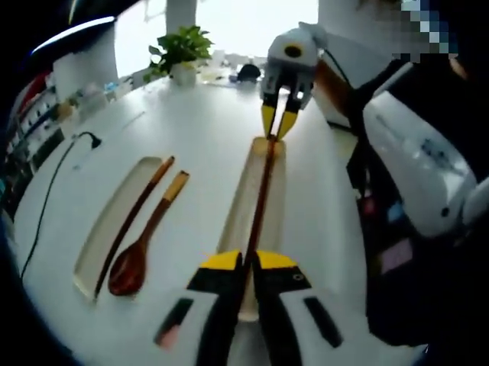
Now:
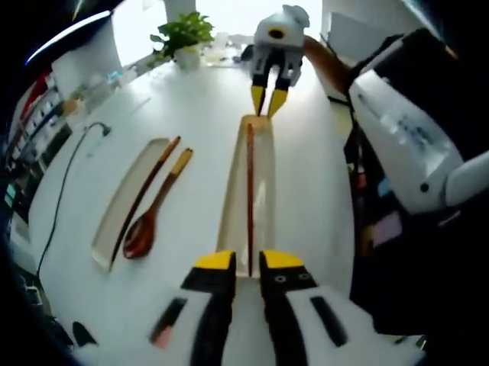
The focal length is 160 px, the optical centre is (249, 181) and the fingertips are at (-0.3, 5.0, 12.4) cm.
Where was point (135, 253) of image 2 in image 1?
[122, 290]
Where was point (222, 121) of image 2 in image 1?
[218, 143]
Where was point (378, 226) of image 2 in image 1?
[389, 252]
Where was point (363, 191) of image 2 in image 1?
[370, 218]
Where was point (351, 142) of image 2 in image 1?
[356, 166]
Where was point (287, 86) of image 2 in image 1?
[298, 108]
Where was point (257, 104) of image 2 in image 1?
[267, 125]
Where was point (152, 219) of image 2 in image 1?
[142, 251]
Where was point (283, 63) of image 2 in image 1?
[295, 83]
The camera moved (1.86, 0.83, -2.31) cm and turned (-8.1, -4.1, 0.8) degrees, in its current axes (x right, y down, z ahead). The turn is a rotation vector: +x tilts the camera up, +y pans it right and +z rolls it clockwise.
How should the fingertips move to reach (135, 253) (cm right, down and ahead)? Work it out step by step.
Match in image 1: (122, 290)
Lens distortion: too large to triangulate
Estimated depth ≈ 13.5 cm
Right of the camera ≈ -13.1 cm
Down from the camera ≈ 8.2 cm
From the fingertips = (right, down, depth) - fingertips = (-13.1, 8.2, 13.5) - (-0.3, 5.0, 12.4) = (-12.8, 3.2, 1.1) cm
Between the fingers? no
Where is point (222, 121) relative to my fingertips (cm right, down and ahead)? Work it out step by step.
Match in image 1: (218, 143)
Lens distortion: small
Without the rotation = (218, 143) rotated by (8.1, 4.1, -0.8) degrees = (228, 119)
Disparity in x = 228 - 222 = 6 px, too small to triangulate
Estimated depth ≈ 29.4 cm
Right of the camera ≈ -5.2 cm
Down from the camera ≈ -11.7 cm
From the fingertips = (right, down, depth) - fingertips = (-5.2, -11.7, 29.4) - (-0.3, 5.0, 12.4) = (-4.9, -16.7, 17.0) cm
Between the fingers? no
